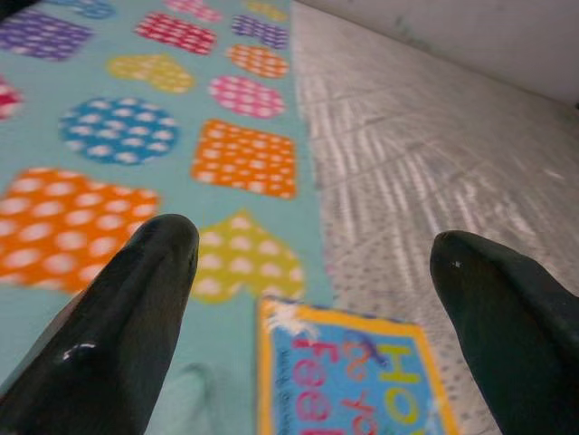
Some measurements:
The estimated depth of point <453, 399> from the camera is 349 millimeters.
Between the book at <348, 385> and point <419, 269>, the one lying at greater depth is point <419, 269>.
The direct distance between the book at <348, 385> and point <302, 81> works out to 602 millimeters.
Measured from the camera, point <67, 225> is 331 millimeters away.
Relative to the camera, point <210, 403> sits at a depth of 257 millimeters.
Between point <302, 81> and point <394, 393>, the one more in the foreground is point <394, 393>.
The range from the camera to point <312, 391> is 294 millimeters.
